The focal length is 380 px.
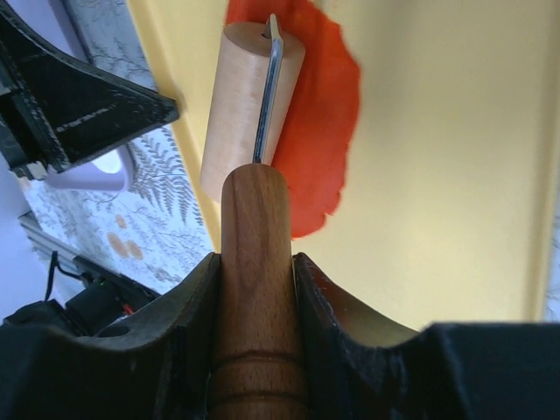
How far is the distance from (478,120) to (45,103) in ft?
0.723

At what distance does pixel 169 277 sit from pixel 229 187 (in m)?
0.299

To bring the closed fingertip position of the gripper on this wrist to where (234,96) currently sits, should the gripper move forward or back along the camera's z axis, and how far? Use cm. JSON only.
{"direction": "forward", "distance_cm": 3.0}

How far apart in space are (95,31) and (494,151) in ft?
0.934

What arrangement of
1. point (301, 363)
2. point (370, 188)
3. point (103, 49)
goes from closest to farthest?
point (301, 363)
point (370, 188)
point (103, 49)

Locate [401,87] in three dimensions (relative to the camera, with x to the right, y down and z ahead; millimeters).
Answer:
(55, -56, 175)

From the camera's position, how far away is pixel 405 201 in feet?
0.665

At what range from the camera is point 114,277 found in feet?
1.695

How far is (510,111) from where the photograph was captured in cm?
15.6

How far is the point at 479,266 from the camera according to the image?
0.647 feet

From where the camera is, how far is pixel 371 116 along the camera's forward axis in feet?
0.623

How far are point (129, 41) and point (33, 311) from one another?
1.194ft

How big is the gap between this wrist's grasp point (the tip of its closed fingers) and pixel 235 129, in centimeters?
7.4

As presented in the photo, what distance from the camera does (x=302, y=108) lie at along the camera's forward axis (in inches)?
8.24

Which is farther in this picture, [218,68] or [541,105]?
[218,68]

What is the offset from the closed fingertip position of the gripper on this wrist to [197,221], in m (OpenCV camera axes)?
(-0.065, -0.010, 0.182)

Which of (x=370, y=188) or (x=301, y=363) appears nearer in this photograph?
(x=301, y=363)

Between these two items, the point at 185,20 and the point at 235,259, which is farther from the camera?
the point at 185,20

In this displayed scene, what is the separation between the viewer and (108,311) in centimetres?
50.7

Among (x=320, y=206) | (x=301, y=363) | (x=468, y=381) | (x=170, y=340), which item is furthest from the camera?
(x=320, y=206)

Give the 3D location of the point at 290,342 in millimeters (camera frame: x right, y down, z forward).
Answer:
(3, 38, 107)

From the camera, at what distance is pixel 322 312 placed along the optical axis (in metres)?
0.089

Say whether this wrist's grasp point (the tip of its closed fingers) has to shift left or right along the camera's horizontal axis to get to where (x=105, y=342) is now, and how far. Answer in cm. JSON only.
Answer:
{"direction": "left", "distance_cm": 1.8}

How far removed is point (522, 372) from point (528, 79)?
0.495 feet

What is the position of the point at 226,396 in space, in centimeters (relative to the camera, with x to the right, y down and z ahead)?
(-1.4, 4.9, 9.7)

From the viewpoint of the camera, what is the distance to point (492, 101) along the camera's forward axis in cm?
15.8

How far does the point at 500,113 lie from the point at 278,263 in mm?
112
